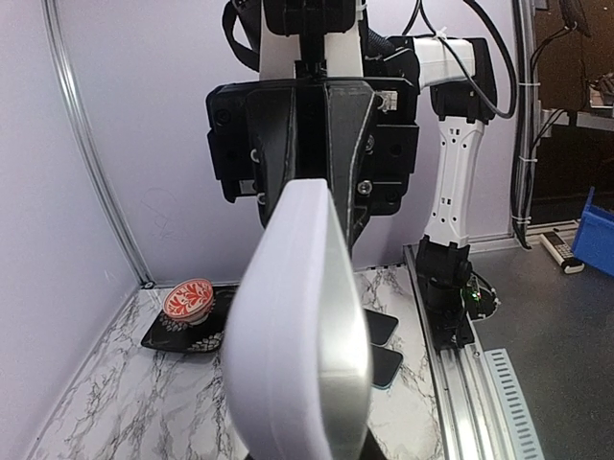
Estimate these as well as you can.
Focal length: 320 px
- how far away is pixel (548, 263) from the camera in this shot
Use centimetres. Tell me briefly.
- Roughly 57.7 centimeters.
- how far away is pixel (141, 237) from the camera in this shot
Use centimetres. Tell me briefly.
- Roughly 80.8 centimeters.
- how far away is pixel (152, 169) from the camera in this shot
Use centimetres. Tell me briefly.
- Roughly 70.5 centimeters.
